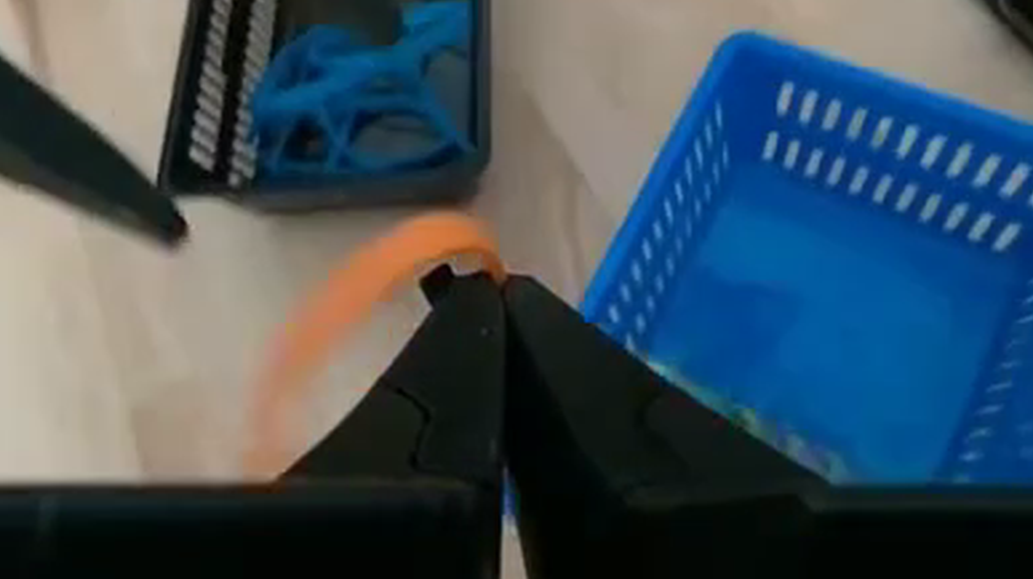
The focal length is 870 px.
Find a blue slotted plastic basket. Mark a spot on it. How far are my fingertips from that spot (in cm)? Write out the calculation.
Where the fingertips would meet: at (501, 322), depth ≈ 11.0 cm
Blue slotted plastic basket: at (874, 270), depth ≈ 26.9 cm
Forward = object depth − fingertip depth = 26.9 − 11.0 = 15.9 cm
Right of the fingertips ≈ 13.2 cm
Down from the fingertips ≈ 1.2 cm
Distance = √(forward² + right² + down²) = √(15.9² + 13.2² + 1.2²) = 20.7 cm
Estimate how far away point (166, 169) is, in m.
0.287
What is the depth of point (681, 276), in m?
0.283
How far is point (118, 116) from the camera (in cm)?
37.6
